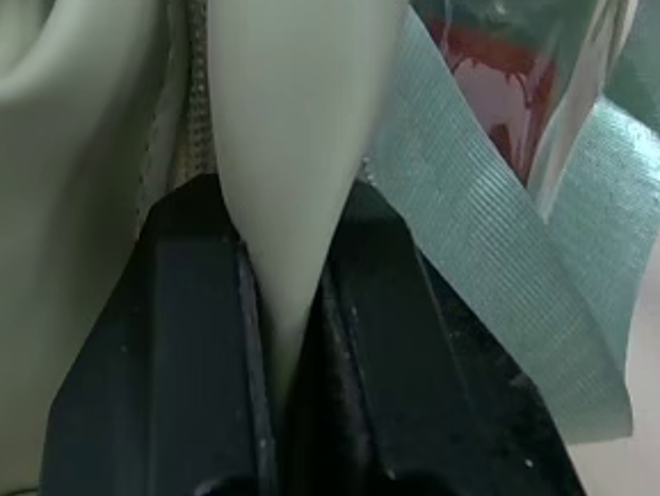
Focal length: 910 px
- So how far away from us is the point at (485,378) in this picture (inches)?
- Depth: 2.7 in.
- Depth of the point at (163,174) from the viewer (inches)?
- Maybe 3.7 in.
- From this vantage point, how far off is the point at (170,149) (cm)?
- Estimated at 9.2 cm.
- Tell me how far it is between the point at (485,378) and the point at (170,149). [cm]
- It comes to 4.2 cm.
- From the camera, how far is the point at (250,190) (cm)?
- I'd estimate 7.6 cm.
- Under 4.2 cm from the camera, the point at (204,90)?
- no
